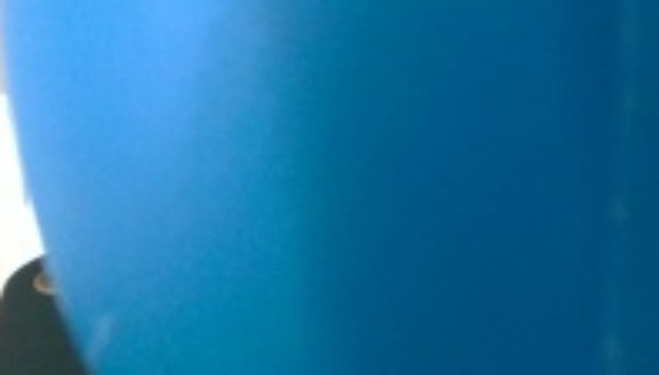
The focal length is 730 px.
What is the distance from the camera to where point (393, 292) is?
5.2cm

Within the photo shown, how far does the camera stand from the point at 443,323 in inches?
2.09

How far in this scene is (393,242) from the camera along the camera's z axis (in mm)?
51

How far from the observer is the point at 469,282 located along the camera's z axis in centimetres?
5.2

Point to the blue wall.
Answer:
(533, 105)

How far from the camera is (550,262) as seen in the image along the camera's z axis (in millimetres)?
51

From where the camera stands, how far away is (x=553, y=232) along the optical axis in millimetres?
50

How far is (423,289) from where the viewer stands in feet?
0.171
